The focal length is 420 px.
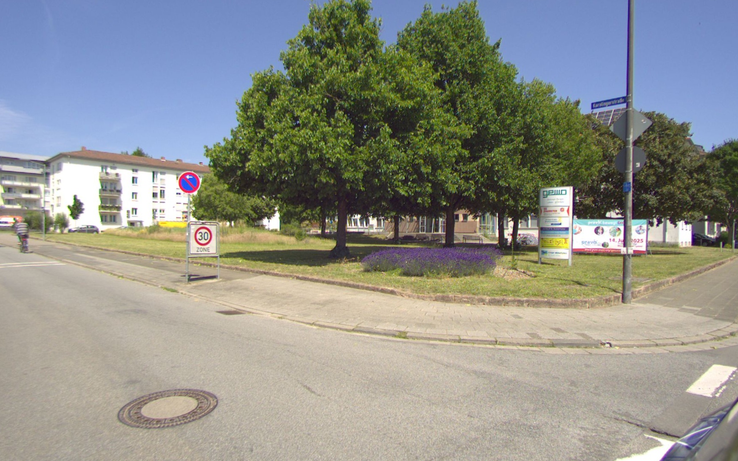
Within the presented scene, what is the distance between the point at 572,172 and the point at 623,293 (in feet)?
57.1

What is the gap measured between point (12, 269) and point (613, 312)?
17903 mm

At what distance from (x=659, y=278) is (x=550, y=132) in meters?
14.5

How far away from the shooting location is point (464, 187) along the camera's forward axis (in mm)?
18594

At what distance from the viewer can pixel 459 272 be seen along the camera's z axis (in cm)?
1118

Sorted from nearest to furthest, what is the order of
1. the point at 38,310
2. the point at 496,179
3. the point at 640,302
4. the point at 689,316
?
the point at 38,310 → the point at 689,316 → the point at 640,302 → the point at 496,179

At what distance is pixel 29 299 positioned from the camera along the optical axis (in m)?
8.35

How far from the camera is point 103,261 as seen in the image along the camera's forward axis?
18.0 metres

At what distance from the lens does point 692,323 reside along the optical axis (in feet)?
24.7

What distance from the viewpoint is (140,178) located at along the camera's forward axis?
7752 cm

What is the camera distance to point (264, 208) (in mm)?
58644

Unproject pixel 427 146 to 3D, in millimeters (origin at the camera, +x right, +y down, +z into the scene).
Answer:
(2043, -2839, 14916)

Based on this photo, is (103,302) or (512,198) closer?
(103,302)

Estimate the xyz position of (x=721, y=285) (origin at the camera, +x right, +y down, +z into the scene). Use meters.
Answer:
(10.48, 1.57, 13.02)

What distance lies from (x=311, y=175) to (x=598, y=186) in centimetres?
2423

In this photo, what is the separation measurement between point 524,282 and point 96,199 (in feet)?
265

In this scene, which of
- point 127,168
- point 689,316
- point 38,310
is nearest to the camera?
point 38,310

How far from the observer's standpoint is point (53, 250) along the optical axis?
83.6 feet

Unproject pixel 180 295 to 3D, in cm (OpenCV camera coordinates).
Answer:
(-456, 151, 999)

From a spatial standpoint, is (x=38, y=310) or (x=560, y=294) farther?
(x=560, y=294)

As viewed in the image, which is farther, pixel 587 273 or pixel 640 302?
pixel 587 273

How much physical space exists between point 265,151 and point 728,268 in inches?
792

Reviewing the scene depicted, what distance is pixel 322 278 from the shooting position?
1118cm
